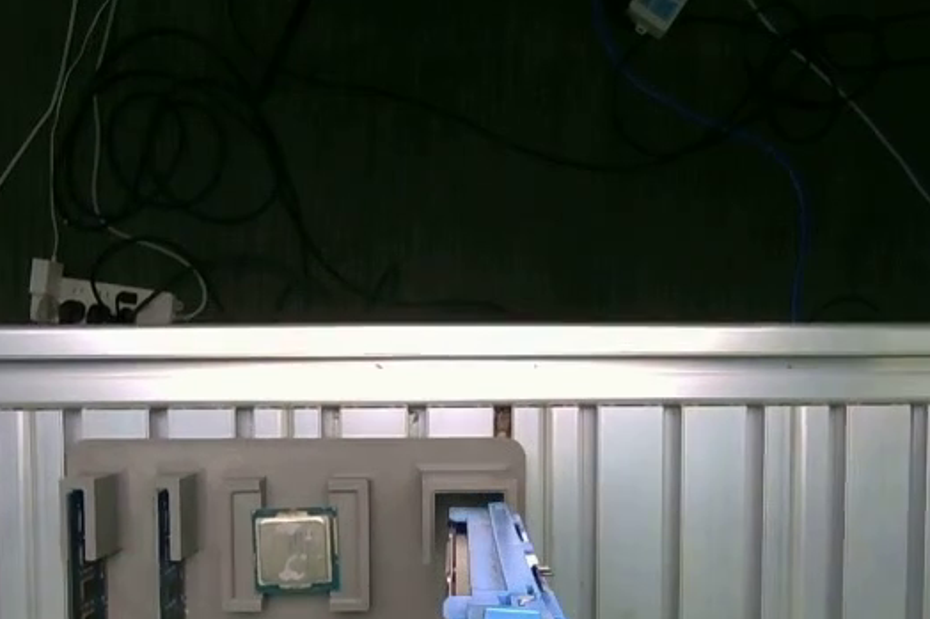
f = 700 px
If the arm slides the square silver processor chip at pixel (293,550) to the left in the image, does that move it away from or toward the disk?
A: toward
B: away from
B
Cutting the photo along a vertical line between the disk and the square silver processor chip at pixel (293,550), which half, left or right, would the square silver processor chip at pixel (293,550) end up in?
A: left
B: right
A
If the camera's view of one object were obstructed by the other after lining them up, which would be getting obstructed, the square silver processor chip at pixel (293,550) or the disk?
A: the square silver processor chip
B: the disk
A
In a selfie-style mirrored version of this photo, is the pale grey plastic tray at pixel (238,470) on the right side?
A: yes
B: no
A
